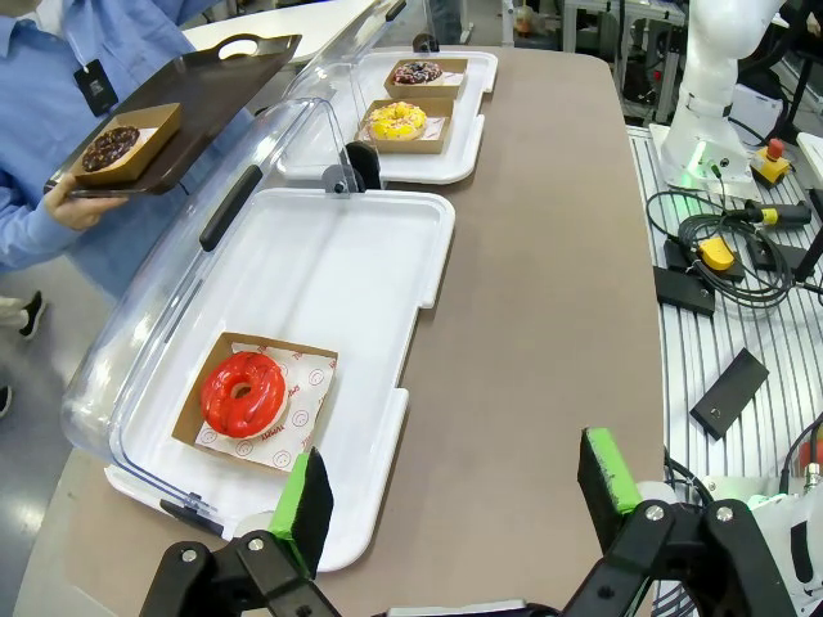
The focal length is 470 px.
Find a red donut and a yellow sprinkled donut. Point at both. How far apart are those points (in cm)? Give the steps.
Red donut: pixel (244, 397), depth ~ 42.7 cm
Yellow sprinkled donut: pixel (399, 121), depth ~ 69.7 cm
Difference across the image ~ 41.2 cm
Depth difference = 69.7 - 42.7 = 27.0 cm
Distance = sqrt(difference across the image**2 + depth difference**2) = sqrt(41.2**2 + 27.0**2) = 49.3 cm
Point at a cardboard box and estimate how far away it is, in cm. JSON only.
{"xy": [450, 64], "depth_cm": 84.3}
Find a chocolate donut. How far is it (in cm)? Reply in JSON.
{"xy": [413, 71], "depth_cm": 79.3}
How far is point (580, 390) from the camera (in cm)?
43.6
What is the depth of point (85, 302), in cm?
186.1
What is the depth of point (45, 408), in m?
1.550
